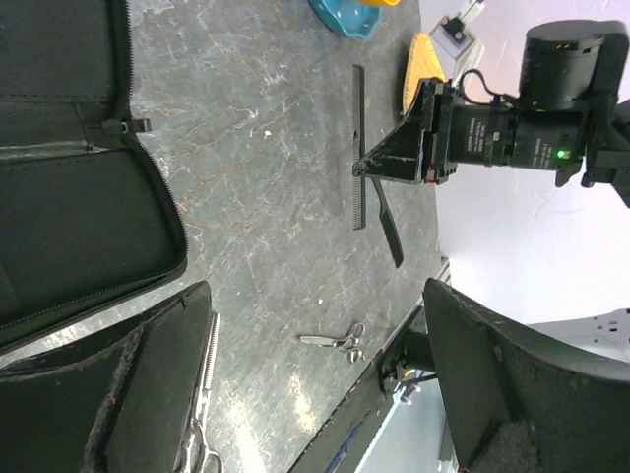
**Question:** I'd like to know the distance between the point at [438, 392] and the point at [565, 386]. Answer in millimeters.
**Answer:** approx. 901mm

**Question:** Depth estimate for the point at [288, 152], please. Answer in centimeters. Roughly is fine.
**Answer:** approx. 40cm

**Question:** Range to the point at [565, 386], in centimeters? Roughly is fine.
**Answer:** approx. 6cm

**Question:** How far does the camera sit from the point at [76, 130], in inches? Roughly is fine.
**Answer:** approx. 9in

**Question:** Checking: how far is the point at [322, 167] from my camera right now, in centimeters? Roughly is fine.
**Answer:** approx. 46cm

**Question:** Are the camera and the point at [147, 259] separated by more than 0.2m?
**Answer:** yes

